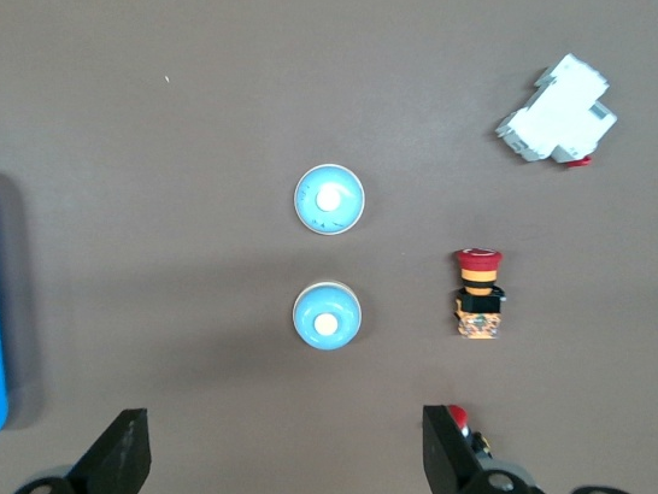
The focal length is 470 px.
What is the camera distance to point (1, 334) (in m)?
0.46

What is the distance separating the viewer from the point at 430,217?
0.43 metres

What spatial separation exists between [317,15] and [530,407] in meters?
0.42

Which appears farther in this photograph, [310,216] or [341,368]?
[341,368]

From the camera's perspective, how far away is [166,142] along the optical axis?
0.43m

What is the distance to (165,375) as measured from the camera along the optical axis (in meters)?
0.46

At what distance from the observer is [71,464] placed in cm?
47.5

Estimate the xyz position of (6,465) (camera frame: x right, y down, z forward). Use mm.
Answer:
(-339, 230, 477)

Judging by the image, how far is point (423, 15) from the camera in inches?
16.28

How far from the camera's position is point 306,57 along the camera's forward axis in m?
0.42

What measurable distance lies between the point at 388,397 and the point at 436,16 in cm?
35.4

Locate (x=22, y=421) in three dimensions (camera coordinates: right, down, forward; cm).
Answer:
(-31.8, 18.1, 47.1)

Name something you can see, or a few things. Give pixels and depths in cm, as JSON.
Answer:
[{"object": "white circuit breaker", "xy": [557, 111], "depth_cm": 38.2}, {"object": "red emergency-stop button", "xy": [479, 294], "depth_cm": 41.0}]

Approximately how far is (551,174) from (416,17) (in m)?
0.18

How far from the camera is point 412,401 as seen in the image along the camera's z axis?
45.2 cm

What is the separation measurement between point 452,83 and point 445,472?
14.53 inches

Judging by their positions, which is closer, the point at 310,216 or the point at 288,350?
the point at 310,216
